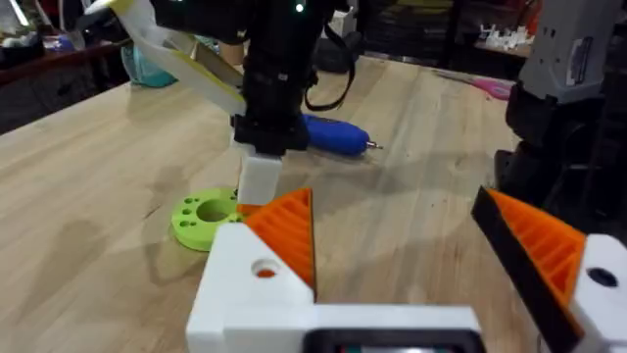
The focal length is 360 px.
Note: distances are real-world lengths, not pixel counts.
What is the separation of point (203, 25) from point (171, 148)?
296mm

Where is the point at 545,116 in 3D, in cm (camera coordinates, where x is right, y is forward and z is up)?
(25.1, 38.1, 6.8)

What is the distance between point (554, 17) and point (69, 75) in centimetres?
288.7

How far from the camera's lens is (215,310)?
113 millimetres

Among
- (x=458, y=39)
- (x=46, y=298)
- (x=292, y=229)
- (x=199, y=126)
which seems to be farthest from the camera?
(x=458, y=39)

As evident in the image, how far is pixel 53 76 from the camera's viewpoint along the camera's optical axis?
245.1 centimetres

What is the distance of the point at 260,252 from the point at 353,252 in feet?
0.81

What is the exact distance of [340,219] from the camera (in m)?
0.41

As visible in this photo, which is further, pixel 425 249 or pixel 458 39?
pixel 458 39

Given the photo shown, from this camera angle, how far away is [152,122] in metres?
0.58

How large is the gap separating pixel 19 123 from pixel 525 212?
2569 mm

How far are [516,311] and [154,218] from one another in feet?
1.24

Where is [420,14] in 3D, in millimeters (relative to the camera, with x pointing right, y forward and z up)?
(592, 1918, 891)

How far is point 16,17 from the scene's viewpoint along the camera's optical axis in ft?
4.31

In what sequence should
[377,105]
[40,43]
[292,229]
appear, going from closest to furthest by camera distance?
[292,229] → [377,105] → [40,43]

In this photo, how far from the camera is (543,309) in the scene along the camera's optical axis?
0.14 metres

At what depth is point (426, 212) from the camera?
0.43 metres

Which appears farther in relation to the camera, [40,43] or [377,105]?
[40,43]

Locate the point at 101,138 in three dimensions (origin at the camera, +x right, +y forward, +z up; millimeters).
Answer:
(-313, 534, 62)

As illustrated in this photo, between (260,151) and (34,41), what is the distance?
142.1 cm

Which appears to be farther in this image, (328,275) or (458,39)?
(458,39)

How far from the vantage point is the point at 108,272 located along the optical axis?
33.9cm

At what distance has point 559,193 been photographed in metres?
0.41
